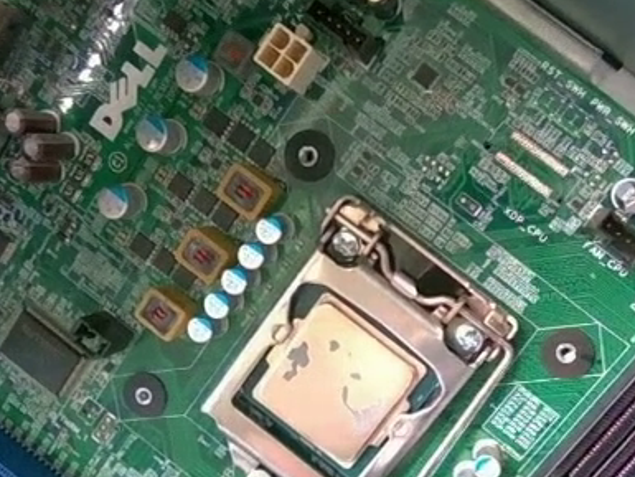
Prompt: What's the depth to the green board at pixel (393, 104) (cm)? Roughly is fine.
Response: 15

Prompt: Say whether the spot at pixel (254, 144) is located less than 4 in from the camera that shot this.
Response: No

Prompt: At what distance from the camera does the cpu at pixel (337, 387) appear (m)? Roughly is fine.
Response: 0.15

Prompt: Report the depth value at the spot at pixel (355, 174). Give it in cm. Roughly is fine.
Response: 15

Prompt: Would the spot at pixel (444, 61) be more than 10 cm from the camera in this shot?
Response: Yes

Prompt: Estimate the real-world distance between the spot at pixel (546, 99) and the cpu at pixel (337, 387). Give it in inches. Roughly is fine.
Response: 3

